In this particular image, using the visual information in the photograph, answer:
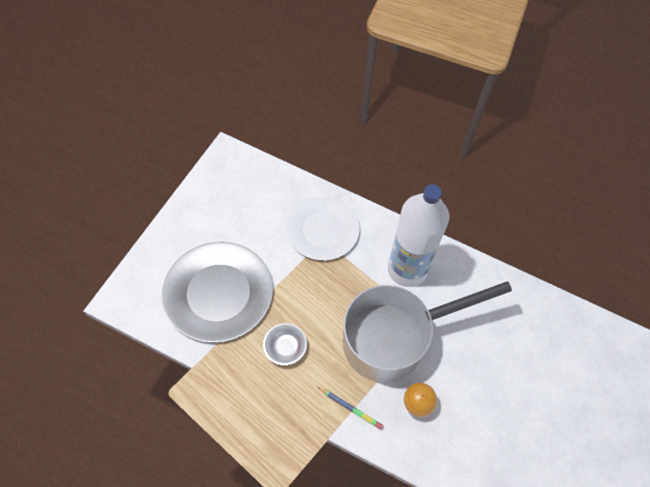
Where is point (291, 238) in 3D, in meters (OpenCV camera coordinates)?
(-0.071, -0.012, 1.371)

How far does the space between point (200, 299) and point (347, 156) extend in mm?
1070

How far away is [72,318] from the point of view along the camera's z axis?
6.369 ft

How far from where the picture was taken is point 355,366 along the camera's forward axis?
4.040ft

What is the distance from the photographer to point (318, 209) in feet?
4.634

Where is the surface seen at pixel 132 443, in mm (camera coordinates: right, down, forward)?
(-528, 548, 1780)

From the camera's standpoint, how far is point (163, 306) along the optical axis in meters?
1.291

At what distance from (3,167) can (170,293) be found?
120.4 centimetres

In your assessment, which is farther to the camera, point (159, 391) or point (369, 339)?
point (159, 391)

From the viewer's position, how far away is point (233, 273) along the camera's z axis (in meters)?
1.339

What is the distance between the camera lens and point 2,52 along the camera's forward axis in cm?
240.5

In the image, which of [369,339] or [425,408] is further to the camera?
[369,339]

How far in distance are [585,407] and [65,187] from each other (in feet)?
5.655

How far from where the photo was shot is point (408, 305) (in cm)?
127.5

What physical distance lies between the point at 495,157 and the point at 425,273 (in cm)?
109.6

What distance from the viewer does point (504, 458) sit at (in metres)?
1.182
